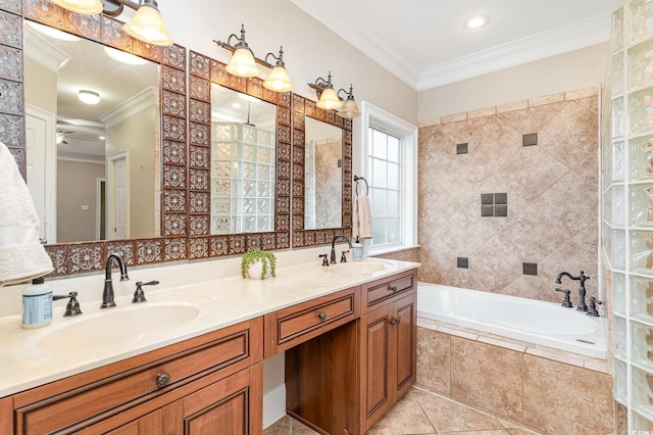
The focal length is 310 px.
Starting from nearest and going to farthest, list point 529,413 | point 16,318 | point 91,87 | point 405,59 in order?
1. point 16,318
2. point 91,87
3. point 529,413
4. point 405,59

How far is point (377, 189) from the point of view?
301 centimetres

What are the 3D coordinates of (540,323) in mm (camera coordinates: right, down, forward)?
(1809, 894, 2590)

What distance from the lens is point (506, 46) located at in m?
2.77

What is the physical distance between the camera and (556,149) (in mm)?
2637

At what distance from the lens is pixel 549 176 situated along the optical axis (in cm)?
267

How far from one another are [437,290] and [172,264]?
2565mm

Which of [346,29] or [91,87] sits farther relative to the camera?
[346,29]

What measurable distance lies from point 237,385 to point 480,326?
1759mm

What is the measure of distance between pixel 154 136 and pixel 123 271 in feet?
2.00

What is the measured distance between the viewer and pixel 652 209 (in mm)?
1084

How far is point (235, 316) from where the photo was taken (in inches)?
41.0

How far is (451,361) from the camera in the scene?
2.14 meters

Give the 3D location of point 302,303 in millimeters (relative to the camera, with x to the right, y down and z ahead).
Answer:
(-102, 368, 1306)

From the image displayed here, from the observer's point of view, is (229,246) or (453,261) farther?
(453,261)

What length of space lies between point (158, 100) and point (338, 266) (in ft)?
4.66

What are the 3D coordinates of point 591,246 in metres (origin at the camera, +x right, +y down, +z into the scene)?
(2.16, 0.24, 2.50)

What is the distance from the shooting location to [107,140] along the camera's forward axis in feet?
4.14

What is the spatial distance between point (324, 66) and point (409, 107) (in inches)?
53.6

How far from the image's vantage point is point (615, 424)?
1270 millimetres

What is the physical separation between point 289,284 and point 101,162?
965 mm

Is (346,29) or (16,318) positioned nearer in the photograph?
(16,318)

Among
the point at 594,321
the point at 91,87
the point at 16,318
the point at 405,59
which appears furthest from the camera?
the point at 405,59
